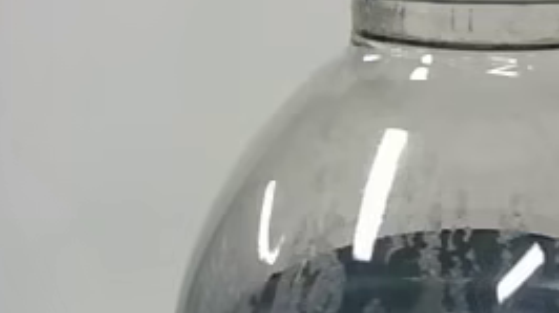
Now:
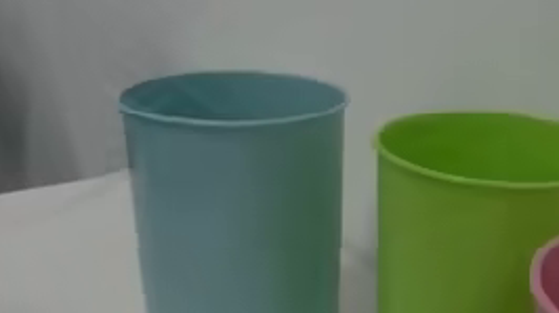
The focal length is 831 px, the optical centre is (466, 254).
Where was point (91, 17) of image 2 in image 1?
out of view
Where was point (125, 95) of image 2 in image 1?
out of view
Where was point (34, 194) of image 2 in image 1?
out of view
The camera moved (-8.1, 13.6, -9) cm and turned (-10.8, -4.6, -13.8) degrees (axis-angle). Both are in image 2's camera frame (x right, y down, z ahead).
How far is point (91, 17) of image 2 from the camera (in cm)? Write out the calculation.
In image 1: out of view, so can't triangulate
Depth by eye ≈ 130.1 cm
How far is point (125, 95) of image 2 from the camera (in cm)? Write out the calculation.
In image 1: out of view, so can't triangulate
Depth by eye ≈ 59.3 cm
